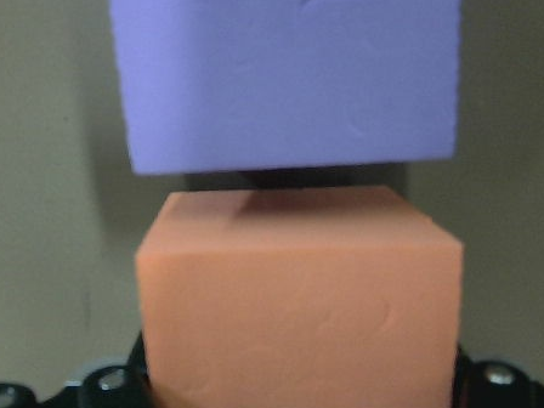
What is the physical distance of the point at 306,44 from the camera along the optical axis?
0.327 feet

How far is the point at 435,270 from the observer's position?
0.109 m

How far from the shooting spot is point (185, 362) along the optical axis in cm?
10.9

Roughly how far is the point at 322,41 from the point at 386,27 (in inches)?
0.45

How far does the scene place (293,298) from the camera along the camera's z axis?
10.9cm

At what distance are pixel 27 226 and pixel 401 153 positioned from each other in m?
0.123

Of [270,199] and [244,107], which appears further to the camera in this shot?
[270,199]

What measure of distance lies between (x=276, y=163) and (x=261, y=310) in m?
0.028

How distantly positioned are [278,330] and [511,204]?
98 millimetres

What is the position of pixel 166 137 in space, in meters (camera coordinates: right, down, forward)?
(-0.019, -0.012, 0.103)

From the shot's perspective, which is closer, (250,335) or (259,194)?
(250,335)

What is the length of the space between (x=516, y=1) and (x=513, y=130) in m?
0.036

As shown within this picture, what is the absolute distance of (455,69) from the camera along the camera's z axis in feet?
0.332

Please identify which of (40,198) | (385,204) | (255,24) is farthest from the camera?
(40,198)

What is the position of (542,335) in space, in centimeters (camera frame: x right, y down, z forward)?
(8.7, 4.2, 18.8)

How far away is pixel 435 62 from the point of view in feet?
0.330

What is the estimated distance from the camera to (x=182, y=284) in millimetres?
108

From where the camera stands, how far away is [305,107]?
0.337ft

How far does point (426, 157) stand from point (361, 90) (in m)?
0.018

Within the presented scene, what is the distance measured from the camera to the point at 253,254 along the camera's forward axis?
0.107m

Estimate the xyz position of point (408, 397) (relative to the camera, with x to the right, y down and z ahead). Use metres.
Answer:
(0.024, 0.034, 0.103)

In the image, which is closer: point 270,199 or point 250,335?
point 250,335

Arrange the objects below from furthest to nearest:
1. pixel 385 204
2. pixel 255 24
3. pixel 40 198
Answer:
pixel 40 198 → pixel 385 204 → pixel 255 24
